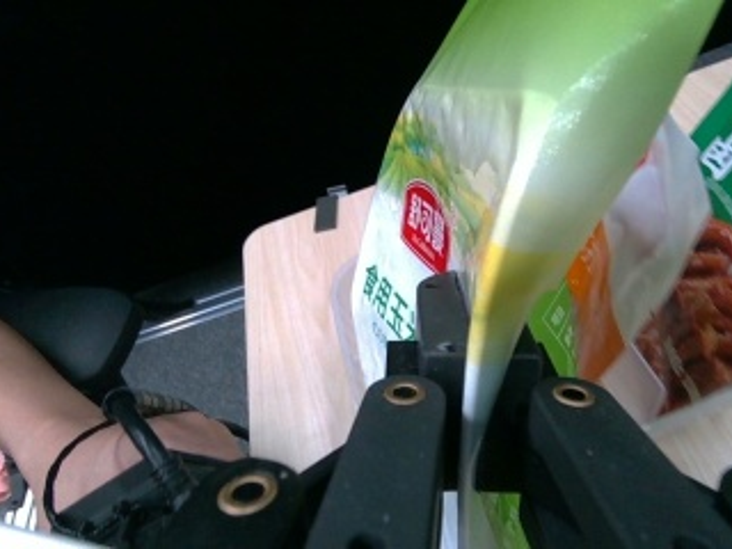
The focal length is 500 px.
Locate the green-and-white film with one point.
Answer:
[463,229]

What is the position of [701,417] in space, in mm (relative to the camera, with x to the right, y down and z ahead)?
(198, 85, 276)

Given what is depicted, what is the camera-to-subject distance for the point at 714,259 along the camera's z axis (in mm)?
241

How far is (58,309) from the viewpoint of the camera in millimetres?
417

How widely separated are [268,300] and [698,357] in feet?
1.065

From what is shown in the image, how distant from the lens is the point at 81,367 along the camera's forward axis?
1.244 feet

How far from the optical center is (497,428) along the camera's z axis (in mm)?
79

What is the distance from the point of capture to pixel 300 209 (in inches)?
44.69

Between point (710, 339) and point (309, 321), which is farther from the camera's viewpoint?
point (309, 321)

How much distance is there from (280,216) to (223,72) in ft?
1.130

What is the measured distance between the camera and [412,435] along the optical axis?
0.205 ft

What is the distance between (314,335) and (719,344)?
278 mm

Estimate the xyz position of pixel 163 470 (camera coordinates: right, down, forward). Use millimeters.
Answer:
(-74, 72, 189)

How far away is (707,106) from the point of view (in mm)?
421

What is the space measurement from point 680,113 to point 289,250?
38.0cm

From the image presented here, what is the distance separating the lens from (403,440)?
0.062 m

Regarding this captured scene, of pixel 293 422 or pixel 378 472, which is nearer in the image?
pixel 378 472

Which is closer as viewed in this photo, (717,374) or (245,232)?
(717,374)
